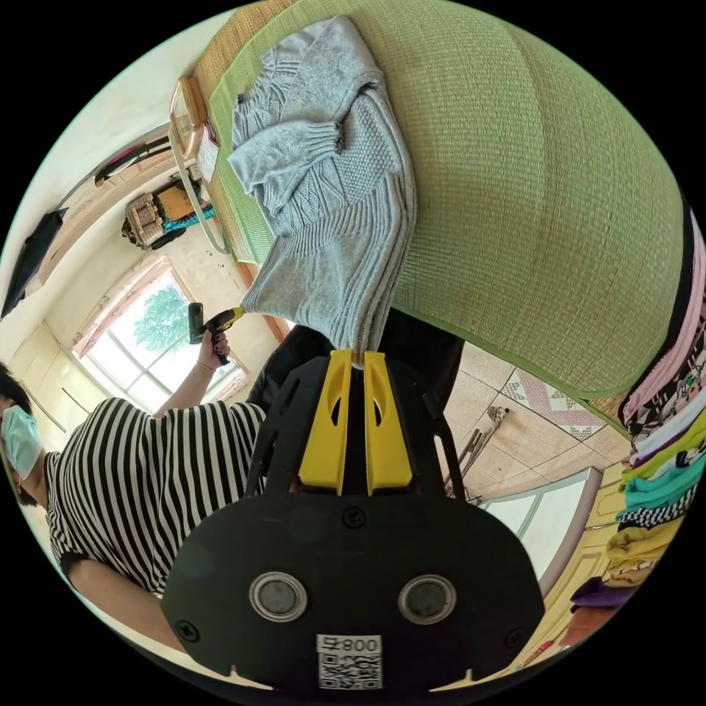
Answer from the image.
Prompt: Depth estimate for the point at x=337, y=526, please. Give it in centimetres. Round it. Return JSON.
Response: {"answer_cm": 4}

Prompt: For this photo, is the point at x=537, y=331 or the point at x=170, y=373 closer to the camera? Return JSON.
Response: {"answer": "point at x=537, y=331"}

Prompt: What's the depth of the point at x=250, y=232 in this frame? Give it in centimetres. Round it. Return JSON.
Response: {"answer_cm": 70}

Prompt: i need the depth for the point at x=505, y=196
Give it in centimetres. Round it. Return JSON.
Response: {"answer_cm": 16}

Prompt: Between the point at x=239, y=271 and the point at x=239, y=510, what's closest to the camera? Return JSON.
Response: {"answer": "point at x=239, y=510"}

Prompt: What is the distance between the point at x=337, y=526 and the point at x=250, y=232, measured point to point? Give it in centimetres. Round it. Return JSON.
Response: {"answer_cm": 97}

Prompt: How much is the distance from the point at x=239, y=271 to the point at x=239, y=510? Give it in centimetres. Round it. Return JSON.
Response: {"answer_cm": 372}

Prompt: How far is the point at x=537, y=331 from the point at x=170, y=373? Give it in centimetres. Round it. Return JSON.
Response: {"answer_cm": 467}

